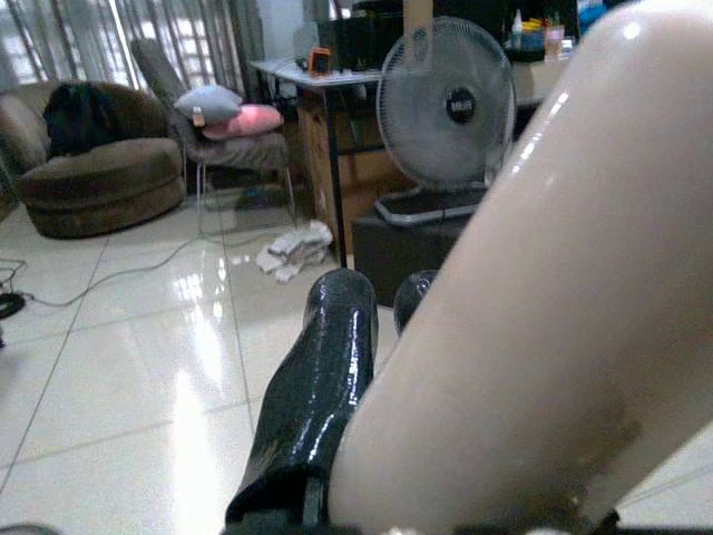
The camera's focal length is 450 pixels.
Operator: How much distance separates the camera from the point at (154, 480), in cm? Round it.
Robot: 90 centimetres
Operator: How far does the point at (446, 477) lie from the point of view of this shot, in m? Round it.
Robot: 0.06 metres
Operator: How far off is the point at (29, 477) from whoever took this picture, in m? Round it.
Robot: 0.92 metres
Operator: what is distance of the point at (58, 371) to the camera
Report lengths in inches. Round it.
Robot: 47 inches
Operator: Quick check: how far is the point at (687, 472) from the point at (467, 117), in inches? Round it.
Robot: 35 inches
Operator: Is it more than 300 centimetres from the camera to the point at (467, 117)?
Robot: No
